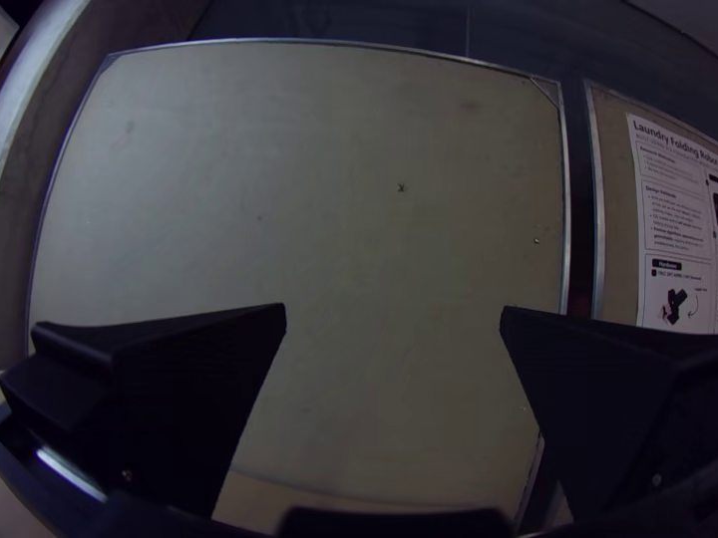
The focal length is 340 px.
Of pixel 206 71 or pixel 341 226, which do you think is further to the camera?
pixel 206 71

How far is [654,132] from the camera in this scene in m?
0.634

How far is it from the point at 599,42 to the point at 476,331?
2043 millimetres

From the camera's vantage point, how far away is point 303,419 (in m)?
0.642

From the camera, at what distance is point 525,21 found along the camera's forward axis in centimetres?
138.6

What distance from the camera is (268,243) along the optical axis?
2.286 ft

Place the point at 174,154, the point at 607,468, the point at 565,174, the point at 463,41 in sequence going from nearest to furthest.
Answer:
the point at 607,468 < the point at 565,174 < the point at 174,154 < the point at 463,41

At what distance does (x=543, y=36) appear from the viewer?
4.477ft

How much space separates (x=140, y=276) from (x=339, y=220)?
50.9 cm

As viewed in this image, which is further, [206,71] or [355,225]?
[206,71]

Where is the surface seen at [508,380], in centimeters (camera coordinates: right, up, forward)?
(29.2, -23.2, 62.0)

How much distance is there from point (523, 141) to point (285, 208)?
0.558 meters

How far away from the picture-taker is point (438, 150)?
2.289 feet

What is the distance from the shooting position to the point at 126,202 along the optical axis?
737 millimetres

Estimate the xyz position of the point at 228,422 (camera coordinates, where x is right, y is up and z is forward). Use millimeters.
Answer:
(-34, -40, 77)

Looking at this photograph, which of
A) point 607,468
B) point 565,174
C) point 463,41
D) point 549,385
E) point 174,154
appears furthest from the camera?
point 463,41

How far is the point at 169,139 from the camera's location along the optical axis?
75.3 cm

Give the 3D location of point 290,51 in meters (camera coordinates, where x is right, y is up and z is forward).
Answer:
(-0.198, 0.570, 0.767)

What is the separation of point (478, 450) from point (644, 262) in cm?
56.9

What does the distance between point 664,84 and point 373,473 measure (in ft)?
8.437

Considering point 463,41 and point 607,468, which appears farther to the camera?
point 463,41

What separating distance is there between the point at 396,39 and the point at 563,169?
47.26 inches

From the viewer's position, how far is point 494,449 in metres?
0.602
